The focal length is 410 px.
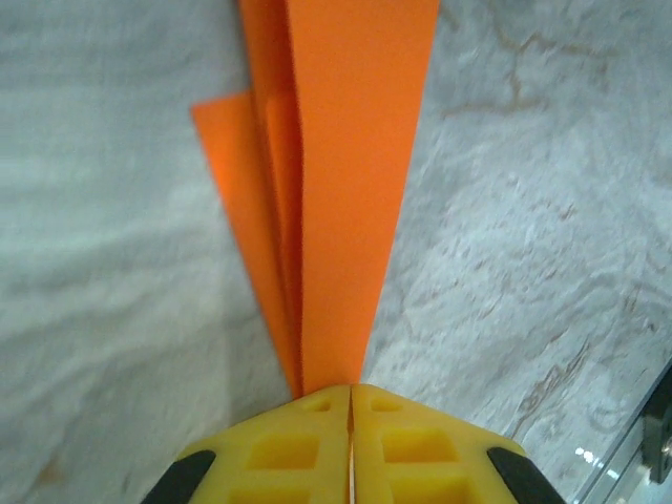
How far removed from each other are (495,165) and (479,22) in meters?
0.035

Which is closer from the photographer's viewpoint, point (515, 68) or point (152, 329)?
point (152, 329)

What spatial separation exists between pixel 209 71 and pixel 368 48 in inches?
1.18

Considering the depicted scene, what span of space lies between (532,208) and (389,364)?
68 mm

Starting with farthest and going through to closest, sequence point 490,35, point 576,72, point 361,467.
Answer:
1. point 576,72
2. point 490,35
3. point 361,467

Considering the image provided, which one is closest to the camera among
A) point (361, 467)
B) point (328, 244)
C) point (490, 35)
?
point (361, 467)

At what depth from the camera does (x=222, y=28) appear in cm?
6.4

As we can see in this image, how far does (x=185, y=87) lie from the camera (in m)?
0.062

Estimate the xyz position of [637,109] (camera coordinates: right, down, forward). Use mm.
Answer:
(115, -55, 158)

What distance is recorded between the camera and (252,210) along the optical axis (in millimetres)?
71

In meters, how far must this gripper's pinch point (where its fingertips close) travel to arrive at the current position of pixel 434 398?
0.034

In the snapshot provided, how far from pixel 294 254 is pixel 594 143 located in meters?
0.125

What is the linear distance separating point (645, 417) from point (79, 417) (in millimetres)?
300

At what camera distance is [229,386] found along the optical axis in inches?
3.00

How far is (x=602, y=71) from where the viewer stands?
13.6 cm

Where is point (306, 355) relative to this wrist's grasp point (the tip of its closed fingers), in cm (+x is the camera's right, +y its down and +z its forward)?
(-0.8, -1.5, -1.1)

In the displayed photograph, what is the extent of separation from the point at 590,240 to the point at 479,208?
74 mm

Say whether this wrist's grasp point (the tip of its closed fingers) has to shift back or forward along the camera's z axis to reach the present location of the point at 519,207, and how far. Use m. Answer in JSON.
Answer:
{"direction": "forward", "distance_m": 0.029}

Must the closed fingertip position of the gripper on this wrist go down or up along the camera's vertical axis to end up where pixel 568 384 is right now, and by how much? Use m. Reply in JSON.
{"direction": "down", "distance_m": 0.020}

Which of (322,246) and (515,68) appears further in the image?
(515,68)

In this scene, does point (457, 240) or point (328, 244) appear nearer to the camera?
point (328, 244)

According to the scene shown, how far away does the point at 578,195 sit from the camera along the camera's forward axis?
0.467 ft

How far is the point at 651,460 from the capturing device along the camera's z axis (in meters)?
0.263

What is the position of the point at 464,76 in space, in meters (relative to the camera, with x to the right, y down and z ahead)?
(0.029, -0.042, 0.097)

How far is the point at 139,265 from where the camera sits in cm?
6.3

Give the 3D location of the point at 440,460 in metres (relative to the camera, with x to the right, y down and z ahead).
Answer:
(0.017, 0.035, 0.069)

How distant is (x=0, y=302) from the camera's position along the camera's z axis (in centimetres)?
5.4
